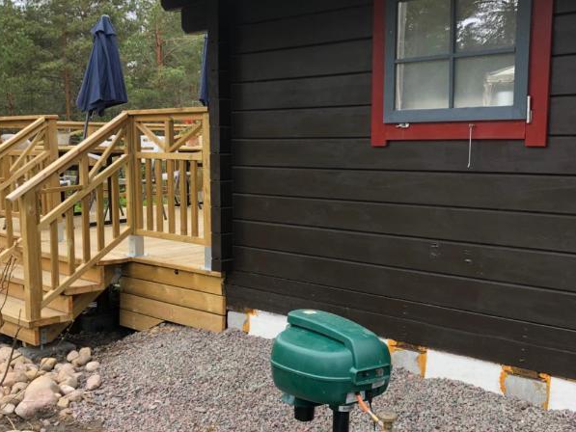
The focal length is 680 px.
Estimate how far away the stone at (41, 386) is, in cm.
427.7
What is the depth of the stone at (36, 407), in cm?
405.5
